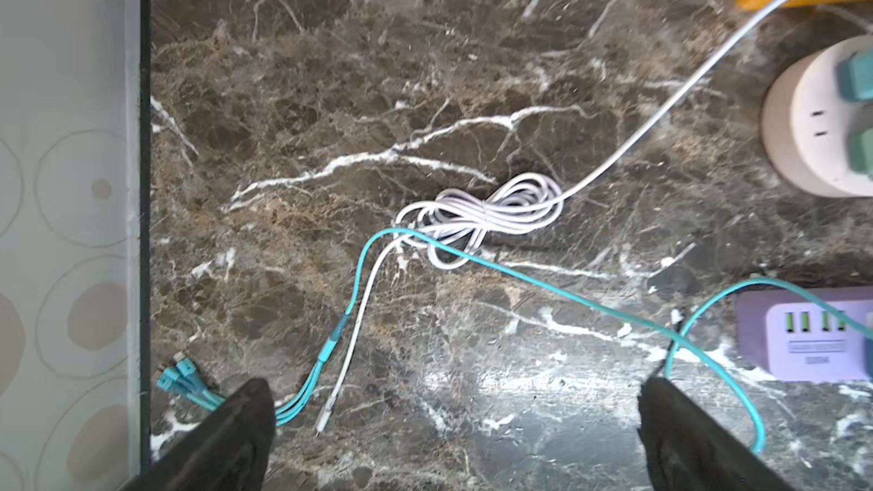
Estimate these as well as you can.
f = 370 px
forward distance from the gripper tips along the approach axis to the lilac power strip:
11.3 centimetres
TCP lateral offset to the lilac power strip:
right 22.9 centimetres
